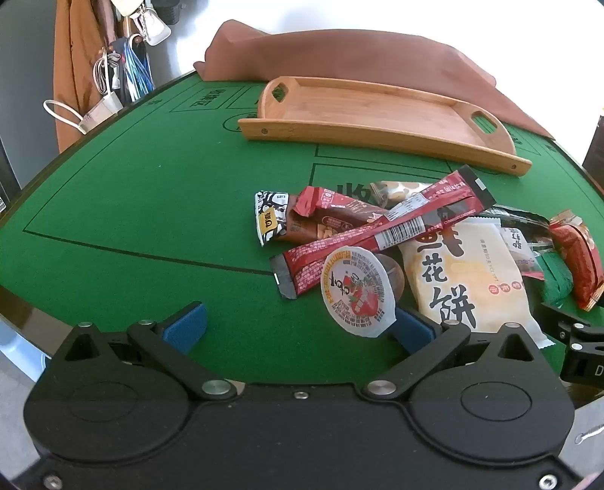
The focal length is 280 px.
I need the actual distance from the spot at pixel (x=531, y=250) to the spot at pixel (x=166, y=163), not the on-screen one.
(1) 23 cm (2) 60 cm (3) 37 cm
3
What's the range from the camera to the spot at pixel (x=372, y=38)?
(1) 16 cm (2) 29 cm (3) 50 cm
3
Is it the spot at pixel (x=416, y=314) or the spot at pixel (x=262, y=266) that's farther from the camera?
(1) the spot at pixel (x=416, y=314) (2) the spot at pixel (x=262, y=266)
2
